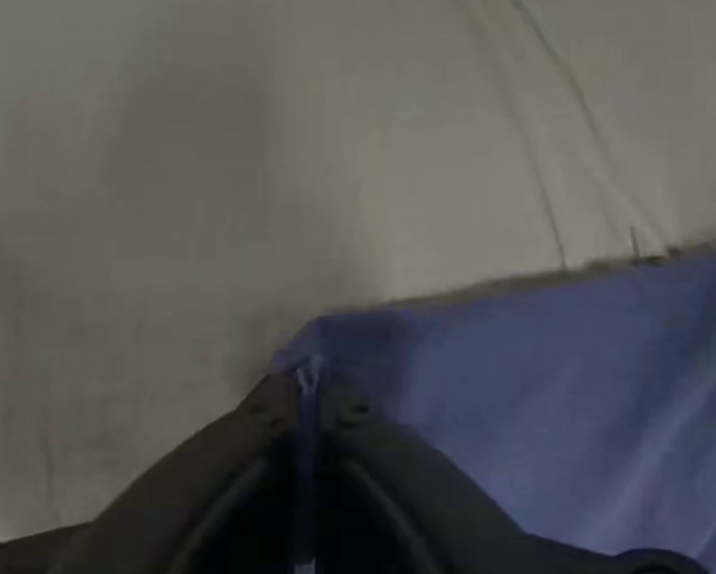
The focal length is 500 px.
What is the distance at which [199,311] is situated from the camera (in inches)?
5.07

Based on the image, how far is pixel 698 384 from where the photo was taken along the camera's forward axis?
0.20 metres

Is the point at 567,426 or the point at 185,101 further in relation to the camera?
the point at 567,426

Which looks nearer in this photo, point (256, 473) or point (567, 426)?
point (256, 473)

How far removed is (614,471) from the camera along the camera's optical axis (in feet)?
0.60

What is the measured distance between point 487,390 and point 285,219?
88mm

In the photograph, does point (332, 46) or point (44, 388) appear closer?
point (44, 388)

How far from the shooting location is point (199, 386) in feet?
0.41

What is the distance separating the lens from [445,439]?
16.1 cm

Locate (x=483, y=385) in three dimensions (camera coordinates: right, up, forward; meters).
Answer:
(0.042, -0.034, 0.165)

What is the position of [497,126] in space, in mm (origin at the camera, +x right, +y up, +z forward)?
(49, 54, 161)

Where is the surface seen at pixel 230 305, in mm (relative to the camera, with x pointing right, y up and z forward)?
(-34, -6, 131)

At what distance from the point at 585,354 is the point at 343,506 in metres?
0.13

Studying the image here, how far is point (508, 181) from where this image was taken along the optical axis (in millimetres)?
158

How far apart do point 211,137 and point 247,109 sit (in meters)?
0.01

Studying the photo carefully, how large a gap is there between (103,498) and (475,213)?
0.444 feet

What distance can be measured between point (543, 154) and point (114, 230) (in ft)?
0.47

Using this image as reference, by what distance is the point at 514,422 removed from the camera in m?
0.17

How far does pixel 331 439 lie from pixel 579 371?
0.12m

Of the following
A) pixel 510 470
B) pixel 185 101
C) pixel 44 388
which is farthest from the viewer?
pixel 510 470

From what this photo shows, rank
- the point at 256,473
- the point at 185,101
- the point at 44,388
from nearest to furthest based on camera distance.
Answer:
1. the point at 256,473
2. the point at 44,388
3. the point at 185,101

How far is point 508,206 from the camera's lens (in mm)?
156

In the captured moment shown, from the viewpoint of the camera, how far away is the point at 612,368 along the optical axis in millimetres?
182
